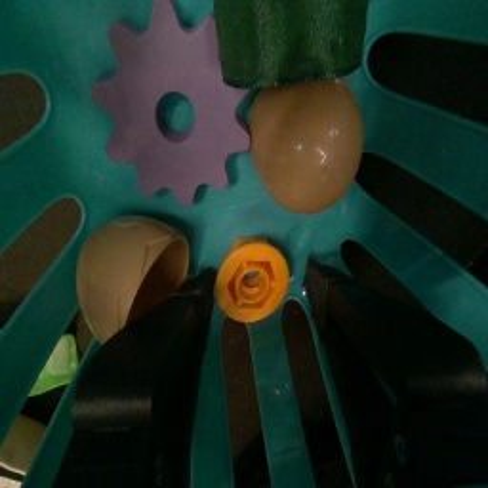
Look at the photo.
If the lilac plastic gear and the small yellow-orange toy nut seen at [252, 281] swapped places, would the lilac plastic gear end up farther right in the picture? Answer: Yes.
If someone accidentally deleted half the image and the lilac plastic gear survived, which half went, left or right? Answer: Right.
